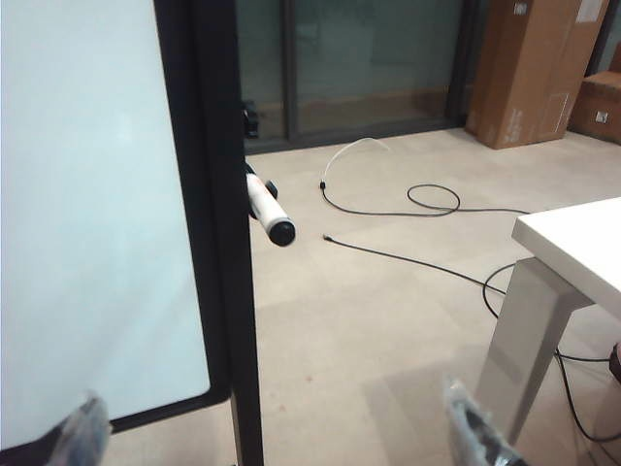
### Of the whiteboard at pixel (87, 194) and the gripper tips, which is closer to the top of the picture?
the whiteboard at pixel (87, 194)

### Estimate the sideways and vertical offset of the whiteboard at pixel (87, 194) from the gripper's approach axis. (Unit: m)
left 0.12 m, down 0.03 m

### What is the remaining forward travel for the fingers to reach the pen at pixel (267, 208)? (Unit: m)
approx. 0.16 m

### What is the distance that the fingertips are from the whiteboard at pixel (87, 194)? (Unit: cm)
approx. 20 cm

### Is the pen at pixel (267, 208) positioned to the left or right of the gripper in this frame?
left

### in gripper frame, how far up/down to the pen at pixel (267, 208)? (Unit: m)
down 0.04 m

